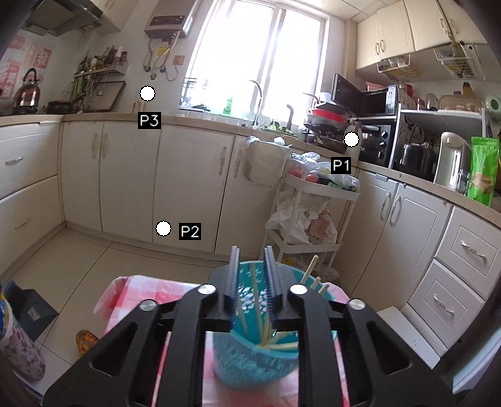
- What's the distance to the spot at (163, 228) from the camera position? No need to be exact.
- About 1005 millimetres
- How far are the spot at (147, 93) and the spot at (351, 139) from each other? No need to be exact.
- About 1529 millimetres
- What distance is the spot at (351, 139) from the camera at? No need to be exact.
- About 1094 millimetres
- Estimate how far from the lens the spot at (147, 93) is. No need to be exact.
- About 1169 millimetres
